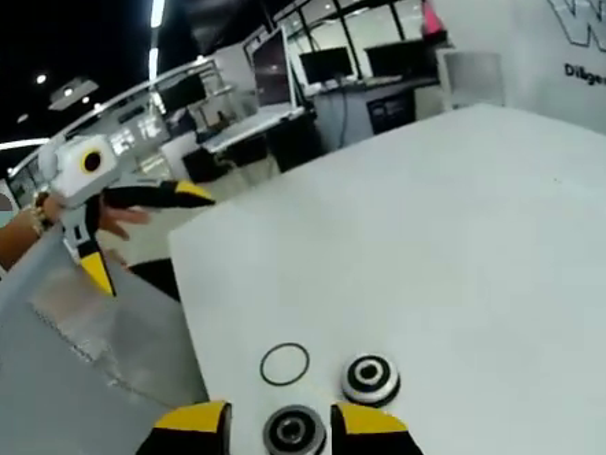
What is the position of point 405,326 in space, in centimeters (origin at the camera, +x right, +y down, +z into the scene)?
(8.9, 8.3, 22.7)

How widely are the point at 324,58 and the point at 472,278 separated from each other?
266.2cm

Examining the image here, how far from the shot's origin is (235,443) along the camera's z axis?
167 mm

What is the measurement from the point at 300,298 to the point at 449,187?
296 mm

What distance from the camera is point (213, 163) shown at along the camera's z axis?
12.145 feet

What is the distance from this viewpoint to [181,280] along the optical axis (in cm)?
38.6

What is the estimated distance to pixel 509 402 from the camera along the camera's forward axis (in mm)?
137

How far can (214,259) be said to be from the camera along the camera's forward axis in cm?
40.8

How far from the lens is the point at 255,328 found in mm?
270

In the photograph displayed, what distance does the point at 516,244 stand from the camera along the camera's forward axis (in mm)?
267

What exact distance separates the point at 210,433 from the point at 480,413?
178 mm

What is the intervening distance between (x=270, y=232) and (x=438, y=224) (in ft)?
0.785

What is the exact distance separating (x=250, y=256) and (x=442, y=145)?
0.485 m

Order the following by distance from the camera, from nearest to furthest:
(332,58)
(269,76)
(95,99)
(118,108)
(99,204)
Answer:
(99,204), (269,76), (332,58), (95,99), (118,108)

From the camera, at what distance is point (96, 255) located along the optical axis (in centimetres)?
21.4

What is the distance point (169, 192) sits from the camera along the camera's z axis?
29.9 centimetres

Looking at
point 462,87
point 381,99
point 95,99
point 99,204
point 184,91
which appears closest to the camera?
point 99,204

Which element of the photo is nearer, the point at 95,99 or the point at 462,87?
the point at 462,87

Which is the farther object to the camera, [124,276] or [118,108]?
[118,108]

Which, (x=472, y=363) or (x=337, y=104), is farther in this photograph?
(x=337, y=104)

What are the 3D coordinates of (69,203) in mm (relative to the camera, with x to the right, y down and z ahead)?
(-244, -34, 232)

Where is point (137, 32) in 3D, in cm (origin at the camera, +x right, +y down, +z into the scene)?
(-217.7, -282.8, 285.8)

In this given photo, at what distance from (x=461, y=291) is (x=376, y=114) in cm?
203.0
